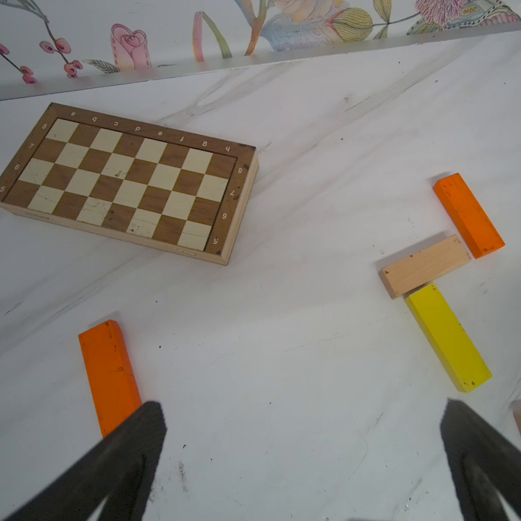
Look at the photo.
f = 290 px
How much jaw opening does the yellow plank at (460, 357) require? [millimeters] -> 32 mm
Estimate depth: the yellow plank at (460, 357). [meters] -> 0.259 m
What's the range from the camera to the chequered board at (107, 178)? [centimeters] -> 29.5 cm
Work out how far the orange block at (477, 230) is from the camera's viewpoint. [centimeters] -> 30.3 cm
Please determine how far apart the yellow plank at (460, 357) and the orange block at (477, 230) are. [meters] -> 0.123 m
